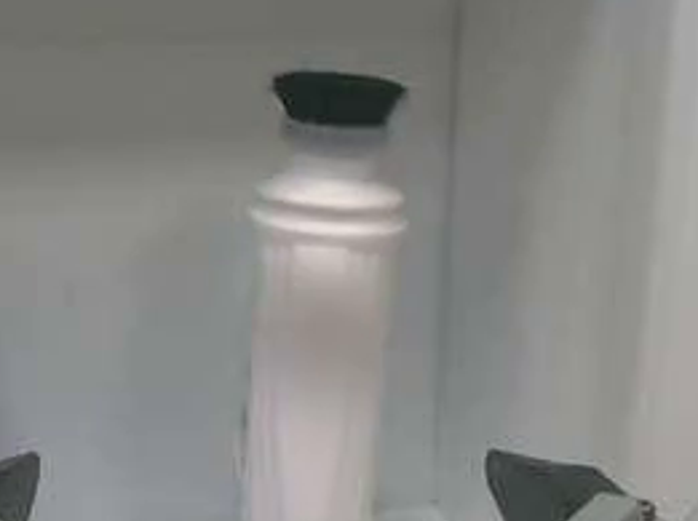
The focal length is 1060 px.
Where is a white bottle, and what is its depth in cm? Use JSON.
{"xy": [330, 223], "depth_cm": 24.6}
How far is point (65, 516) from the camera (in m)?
0.325
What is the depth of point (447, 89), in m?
0.327
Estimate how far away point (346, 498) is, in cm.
26.0
